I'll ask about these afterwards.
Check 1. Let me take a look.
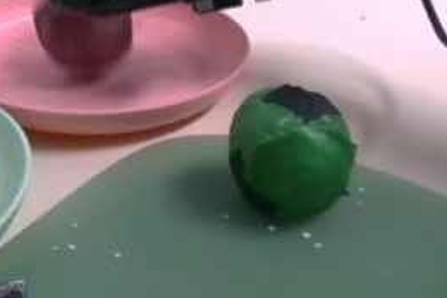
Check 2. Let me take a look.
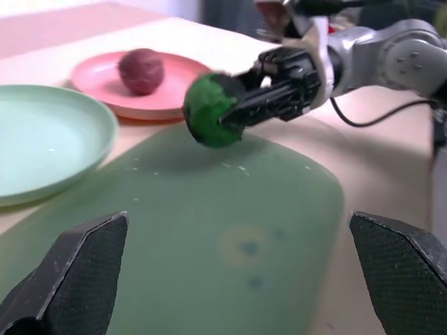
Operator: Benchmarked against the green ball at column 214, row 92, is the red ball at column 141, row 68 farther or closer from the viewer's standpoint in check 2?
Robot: farther
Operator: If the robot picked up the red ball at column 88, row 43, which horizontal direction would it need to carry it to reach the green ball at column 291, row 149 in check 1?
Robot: right
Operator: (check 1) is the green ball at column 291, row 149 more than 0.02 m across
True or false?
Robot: true
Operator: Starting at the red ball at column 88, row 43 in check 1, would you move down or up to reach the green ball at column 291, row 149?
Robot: down
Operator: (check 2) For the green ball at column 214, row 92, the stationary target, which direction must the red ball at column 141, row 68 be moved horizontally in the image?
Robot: right
